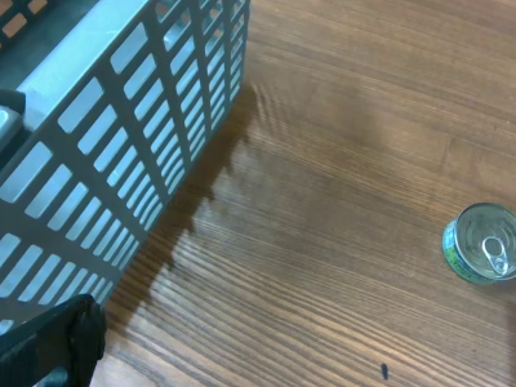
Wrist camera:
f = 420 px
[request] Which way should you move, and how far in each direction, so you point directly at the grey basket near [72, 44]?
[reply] To point right at the grey basket, I need to shift 8.6 centimeters left and 4.6 centimeters up.
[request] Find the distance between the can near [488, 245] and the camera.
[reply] The estimated depth of the can near [488, 245] from the camera is 39.1 centimeters.
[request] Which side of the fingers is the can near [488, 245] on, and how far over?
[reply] The lateral move that lines the hand up with the can near [488, 245] is 16.5 centimeters right.
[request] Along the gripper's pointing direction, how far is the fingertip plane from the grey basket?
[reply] Counting only the direction the gripper points, the grey basket is ahead of the jaw tips by 8.4 centimeters.
